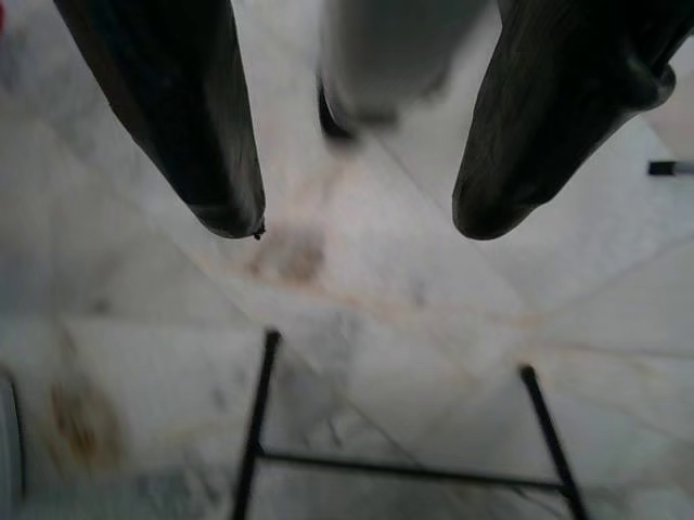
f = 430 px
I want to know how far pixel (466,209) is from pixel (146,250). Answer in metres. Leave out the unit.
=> 0.609
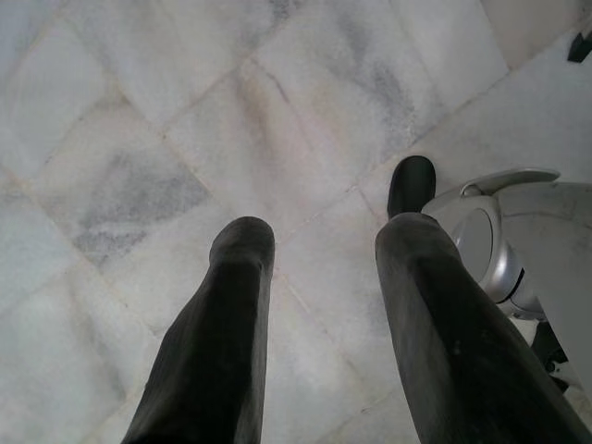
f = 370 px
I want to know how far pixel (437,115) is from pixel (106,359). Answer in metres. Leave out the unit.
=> 0.682
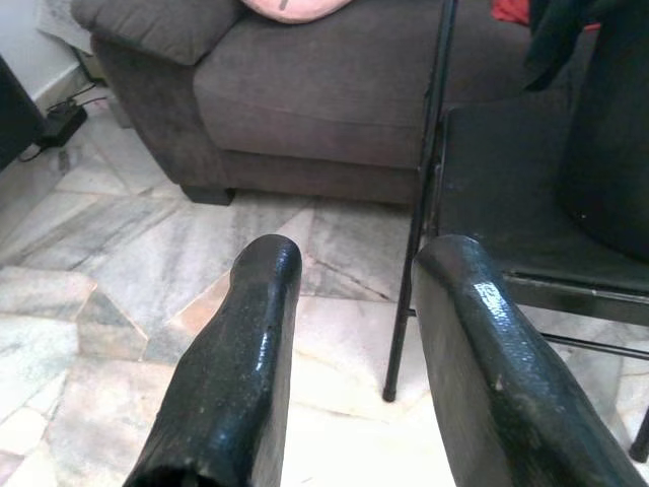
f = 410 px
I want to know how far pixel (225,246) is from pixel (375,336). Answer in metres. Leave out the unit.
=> 0.420
